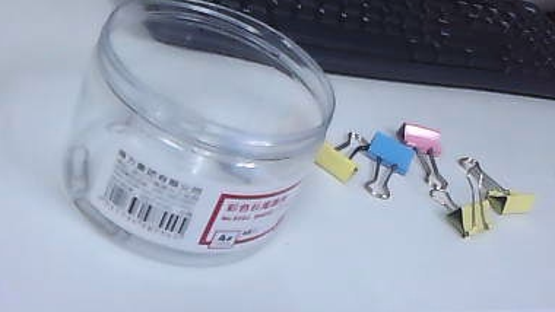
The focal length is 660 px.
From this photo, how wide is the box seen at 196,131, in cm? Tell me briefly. For the box seen at 196,131, the width is 8.9 centimetres.
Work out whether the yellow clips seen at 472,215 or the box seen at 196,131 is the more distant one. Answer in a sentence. Of the yellow clips seen at 472,215 and the box seen at 196,131, the camera is farther from the yellow clips.
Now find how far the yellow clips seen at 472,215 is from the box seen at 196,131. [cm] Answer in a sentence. Between the box seen at 196,131 and the yellow clips seen at 472,215, the distance is 19.6 centimetres.
